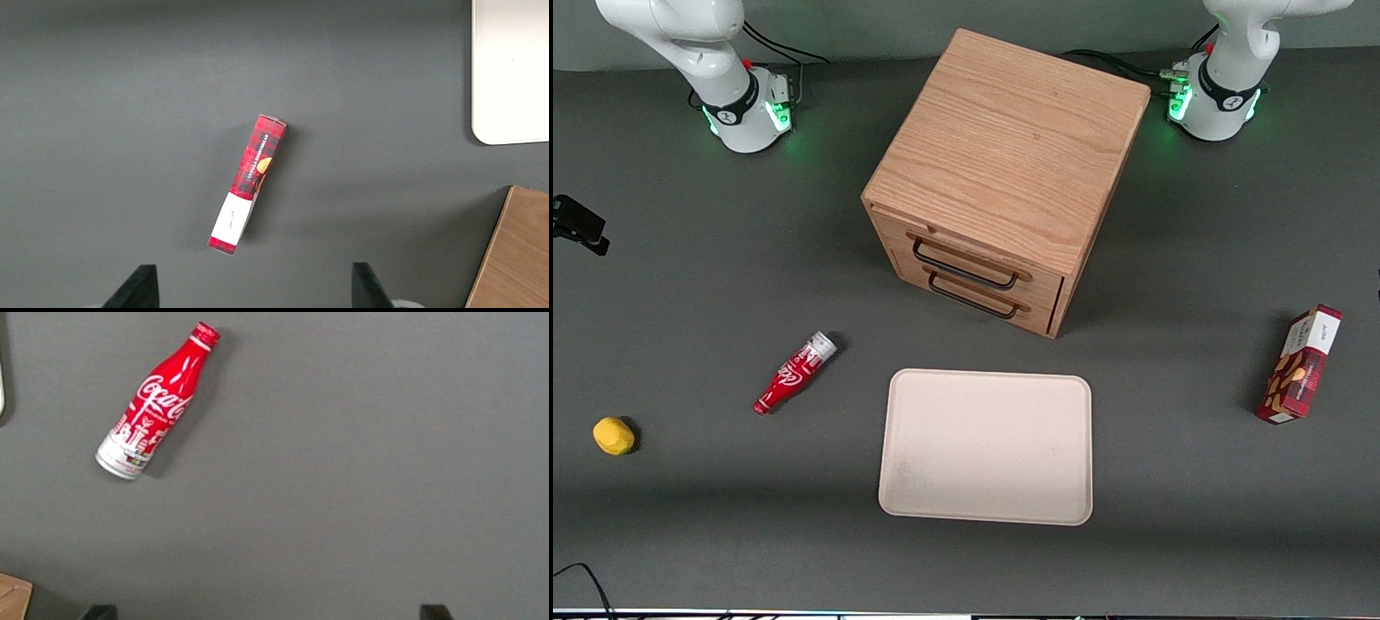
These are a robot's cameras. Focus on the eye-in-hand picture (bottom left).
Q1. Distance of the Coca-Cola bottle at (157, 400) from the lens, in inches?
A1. 21.6 inches

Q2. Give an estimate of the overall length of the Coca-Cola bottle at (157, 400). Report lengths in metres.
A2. 0.193 metres

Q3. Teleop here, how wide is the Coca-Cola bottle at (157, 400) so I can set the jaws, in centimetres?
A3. 5.2 centimetres

